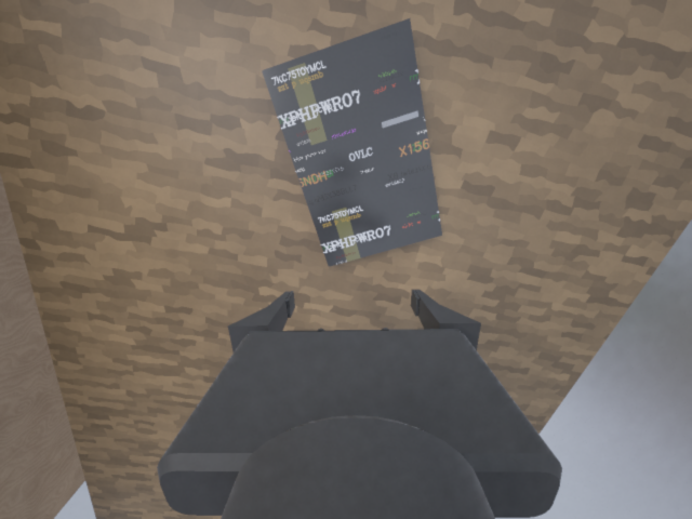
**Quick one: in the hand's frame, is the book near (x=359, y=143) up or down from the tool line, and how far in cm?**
The book near (x=359, y=143) is 12.2 cm up.

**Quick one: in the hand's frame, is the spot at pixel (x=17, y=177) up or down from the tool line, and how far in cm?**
The spot at pixel (x=17, y=177) is 9.0 cm up.

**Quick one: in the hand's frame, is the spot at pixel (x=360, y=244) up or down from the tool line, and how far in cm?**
The spot at pixel (x=360, y=244) is 1.8 cm up.

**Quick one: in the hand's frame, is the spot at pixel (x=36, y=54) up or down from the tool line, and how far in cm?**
The spot at pixel (x=36, y=54) is 19.7 cm up.

